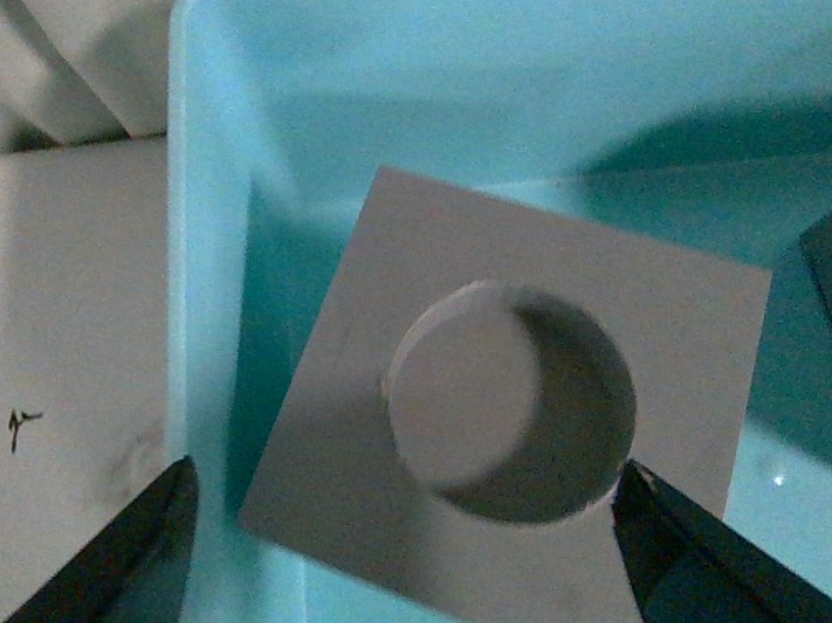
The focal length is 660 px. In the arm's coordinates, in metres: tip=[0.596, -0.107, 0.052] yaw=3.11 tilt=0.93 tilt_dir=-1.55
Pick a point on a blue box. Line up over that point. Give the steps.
Blue box: at (654, 80)
Going straight down, the gripper lands at: (385, 499)
Error right in the image ≈ 0.080 m
Error up in the image ≈ 0.123 m
Image right, in the arm's axes = (cos(yaw), sin(yaw)) = (cos(3.11), sin(3.11)) = (-1.000, 0.032)
Image up, in the arm's axes = (-sin(yaw), cos(yaw)) = (-0.032, -1.000)
Move = error right · image right + error up · image up = 0.080 · (-1.000, 0.032) + 0.123 · (-0.032, -1.000) = (-0.084, -0.120) m
Goal = tip + move = (0.596, -0.107) + (-0.084, -0.120) = (0.512, -0.227) m
Distance to move = √((-0.084)² + (-0.120)²) = 0.146 m
Lined up before moving (within 0.02 m)? 0.146 ≥ 0.02, so no
